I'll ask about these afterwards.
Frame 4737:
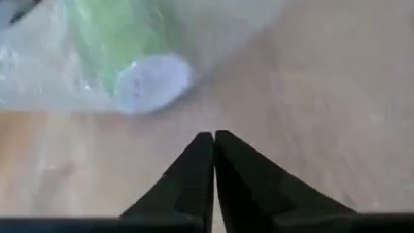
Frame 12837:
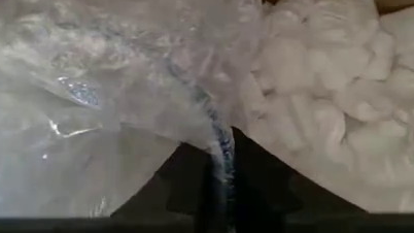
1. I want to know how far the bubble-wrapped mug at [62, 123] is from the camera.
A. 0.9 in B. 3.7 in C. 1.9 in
B. 3.7 in
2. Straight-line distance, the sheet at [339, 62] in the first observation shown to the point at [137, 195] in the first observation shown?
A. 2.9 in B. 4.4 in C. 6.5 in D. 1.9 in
C. 6.5 in
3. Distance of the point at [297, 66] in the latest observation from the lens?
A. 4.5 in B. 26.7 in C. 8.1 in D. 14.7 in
C. 8.1 in
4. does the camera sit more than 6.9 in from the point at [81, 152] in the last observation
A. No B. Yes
A. No
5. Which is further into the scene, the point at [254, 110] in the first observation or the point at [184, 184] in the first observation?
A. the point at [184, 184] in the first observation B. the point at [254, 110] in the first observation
B. the point at [254, 110] in the first observation
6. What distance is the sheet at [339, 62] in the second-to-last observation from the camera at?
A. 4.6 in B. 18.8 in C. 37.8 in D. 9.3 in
D. 9.3 in
